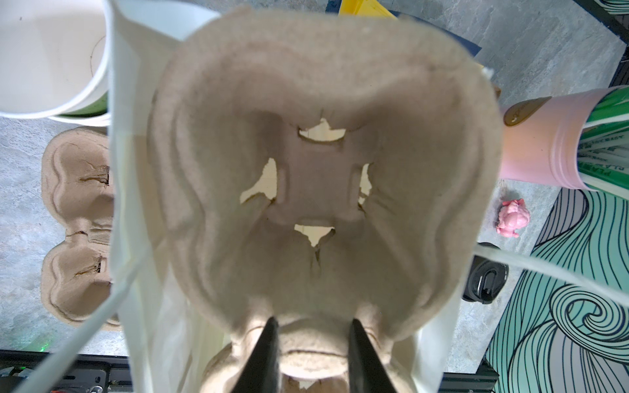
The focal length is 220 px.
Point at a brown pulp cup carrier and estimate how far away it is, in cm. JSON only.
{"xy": [269, 71], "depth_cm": 5.8}
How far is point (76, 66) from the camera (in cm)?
17.6
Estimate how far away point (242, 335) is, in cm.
8.6
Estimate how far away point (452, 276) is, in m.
0.078
